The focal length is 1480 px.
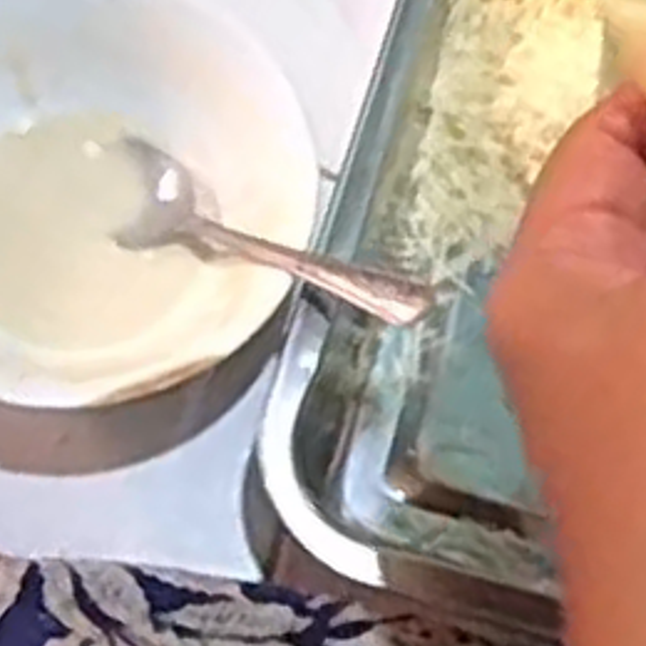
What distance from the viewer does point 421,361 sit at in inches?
19.08

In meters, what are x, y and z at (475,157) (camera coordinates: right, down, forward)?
(0.051, -0.056, 0.500)

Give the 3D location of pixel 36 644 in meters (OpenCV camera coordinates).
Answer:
(-0.070, 0.079, 0.364)

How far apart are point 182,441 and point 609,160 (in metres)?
0.215

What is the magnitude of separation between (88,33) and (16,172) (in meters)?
0.053

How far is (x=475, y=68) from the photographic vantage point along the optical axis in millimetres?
516

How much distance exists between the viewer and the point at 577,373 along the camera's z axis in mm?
268

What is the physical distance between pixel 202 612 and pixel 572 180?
0.574 ft

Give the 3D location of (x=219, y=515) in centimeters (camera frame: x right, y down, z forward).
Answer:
(-3.3, 6.0, 46.9)

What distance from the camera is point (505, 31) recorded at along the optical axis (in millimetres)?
515

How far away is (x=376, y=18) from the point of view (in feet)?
1.723

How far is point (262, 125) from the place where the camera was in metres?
0.475

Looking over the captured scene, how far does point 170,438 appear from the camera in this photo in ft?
1.570

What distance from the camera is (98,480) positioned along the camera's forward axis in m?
0.473

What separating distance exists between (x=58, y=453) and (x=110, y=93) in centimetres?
12.2

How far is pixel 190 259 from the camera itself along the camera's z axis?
0.482 m
